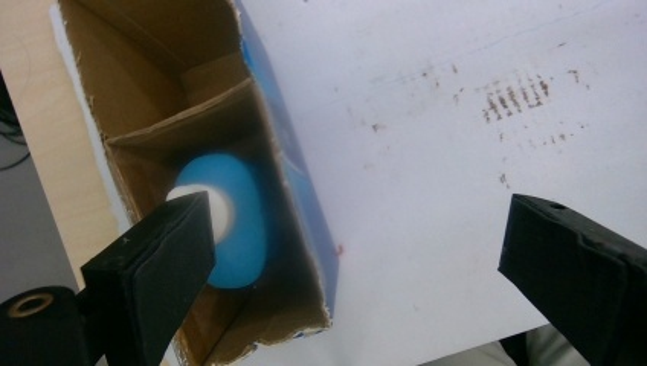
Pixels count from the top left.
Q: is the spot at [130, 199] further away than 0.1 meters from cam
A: yes
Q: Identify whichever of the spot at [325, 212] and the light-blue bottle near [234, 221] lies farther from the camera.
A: spot at [325, 212]
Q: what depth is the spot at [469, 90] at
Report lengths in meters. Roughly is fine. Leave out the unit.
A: 0.35
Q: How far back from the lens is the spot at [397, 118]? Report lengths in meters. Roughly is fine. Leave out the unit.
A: 0.35
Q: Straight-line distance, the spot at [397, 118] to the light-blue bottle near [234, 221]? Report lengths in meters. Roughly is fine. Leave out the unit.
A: 0.23
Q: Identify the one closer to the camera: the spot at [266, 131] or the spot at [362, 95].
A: spot at [266, 131]
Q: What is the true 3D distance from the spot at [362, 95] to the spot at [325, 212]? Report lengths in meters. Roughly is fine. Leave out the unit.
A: 0.13
